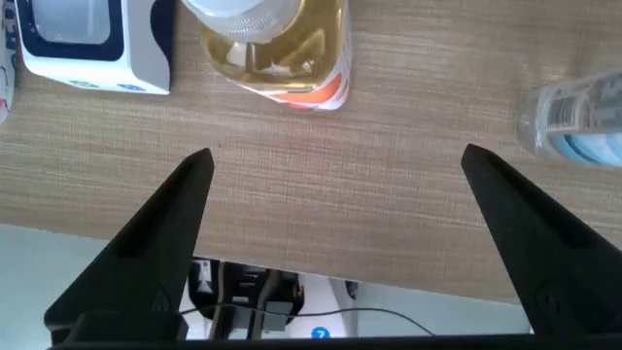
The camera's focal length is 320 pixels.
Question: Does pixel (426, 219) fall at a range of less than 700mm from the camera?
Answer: yes

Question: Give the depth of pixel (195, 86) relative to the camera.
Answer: Maybe 298mm.

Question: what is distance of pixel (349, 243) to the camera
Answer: The depth is 292mm.

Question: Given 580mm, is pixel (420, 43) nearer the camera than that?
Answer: yes

